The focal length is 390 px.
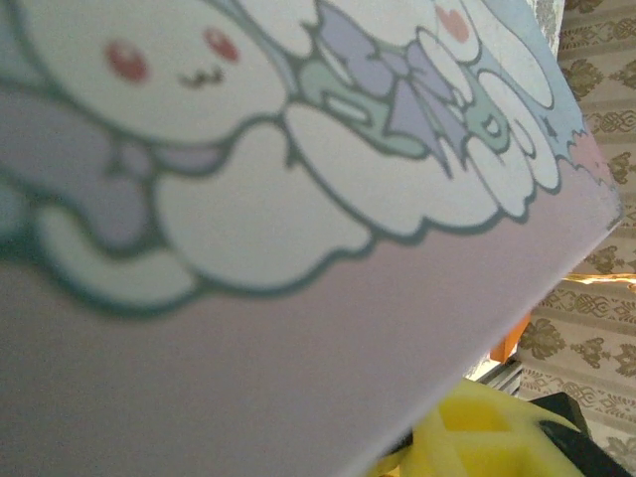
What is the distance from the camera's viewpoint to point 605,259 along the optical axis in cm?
58.3

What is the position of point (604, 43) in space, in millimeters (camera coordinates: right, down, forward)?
(441, -305, 596)

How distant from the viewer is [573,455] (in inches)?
2.15

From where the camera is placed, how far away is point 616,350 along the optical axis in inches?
22.32

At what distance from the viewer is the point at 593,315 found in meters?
0.588

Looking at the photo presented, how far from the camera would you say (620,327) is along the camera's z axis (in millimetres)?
566

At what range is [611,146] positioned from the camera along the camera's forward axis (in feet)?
1.916

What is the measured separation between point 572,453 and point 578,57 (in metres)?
0.752

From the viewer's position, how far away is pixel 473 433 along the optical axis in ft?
0.197

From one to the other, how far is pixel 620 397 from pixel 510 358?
0.150 meters

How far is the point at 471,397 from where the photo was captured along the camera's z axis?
72 millimetres

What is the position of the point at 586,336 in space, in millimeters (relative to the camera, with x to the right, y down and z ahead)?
(410, 150, 591)

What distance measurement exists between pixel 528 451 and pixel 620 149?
0.690 m

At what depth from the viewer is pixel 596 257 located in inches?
23.21

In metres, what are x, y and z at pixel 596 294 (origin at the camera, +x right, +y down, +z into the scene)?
(0.422, 0.085, 0.587)
